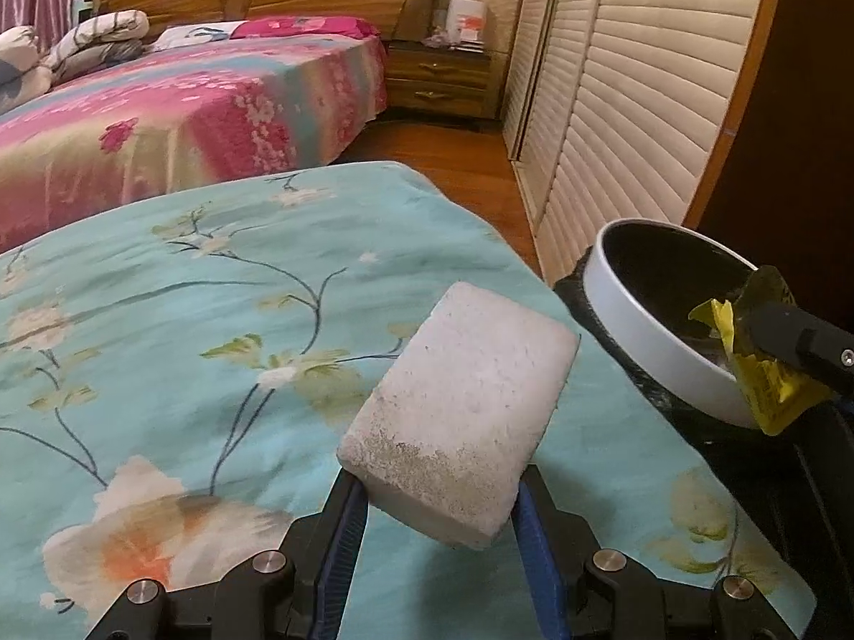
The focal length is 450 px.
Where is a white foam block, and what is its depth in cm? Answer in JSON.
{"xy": [442, 442], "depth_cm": 11.1}
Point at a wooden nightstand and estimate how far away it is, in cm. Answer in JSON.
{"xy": [423, 77], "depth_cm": 170.1}
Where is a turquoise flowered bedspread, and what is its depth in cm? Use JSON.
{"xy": [123, 400], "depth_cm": 17.9}
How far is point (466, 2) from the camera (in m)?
1.54
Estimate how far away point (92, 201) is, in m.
0.49
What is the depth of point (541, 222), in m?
1.16
